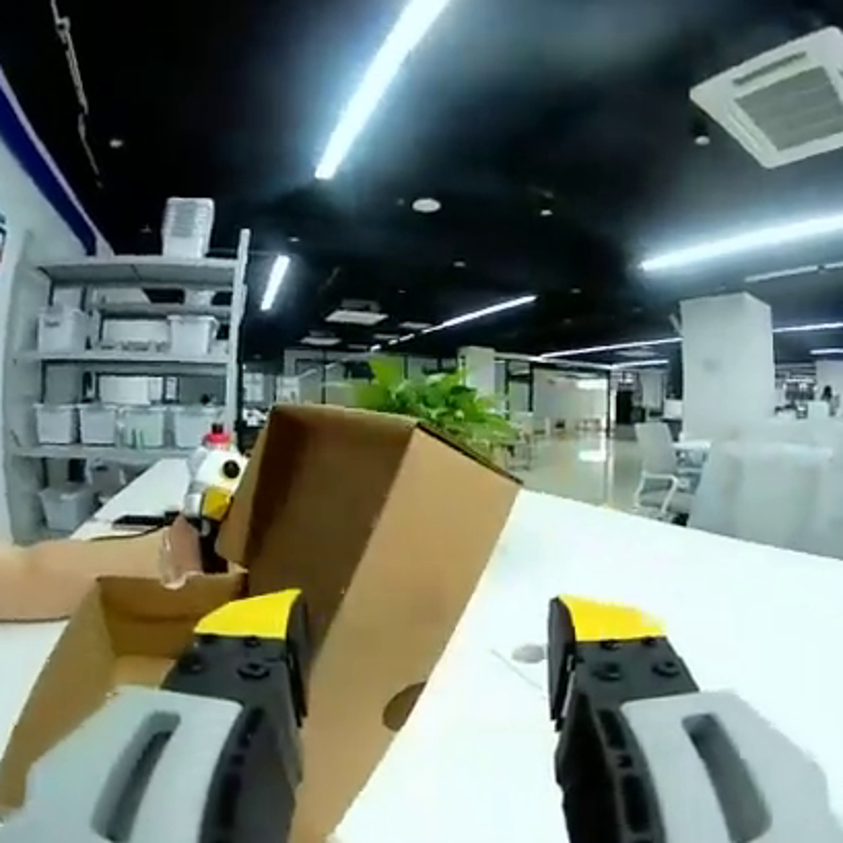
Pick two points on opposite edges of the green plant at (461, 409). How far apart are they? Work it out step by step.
Real span ≈ 28.0 cm
Endpoints: (372, 375), (516, 430)
Span in the image = √((516 − 372)² + (430 − 375)²) = 154 px
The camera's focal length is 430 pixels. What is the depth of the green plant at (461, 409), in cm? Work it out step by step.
Distance from the camera = focal length × real span / span in the image = 430 × 28.0 / 154 = 78.2 cm
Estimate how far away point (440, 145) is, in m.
2.507
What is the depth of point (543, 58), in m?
1.596
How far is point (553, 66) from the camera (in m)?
1.641
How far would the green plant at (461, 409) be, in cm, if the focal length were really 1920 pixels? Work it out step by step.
Distance from the camera = focal length × real span / span in the image = 1920 × 28.0 / 154 = 349.1 cm
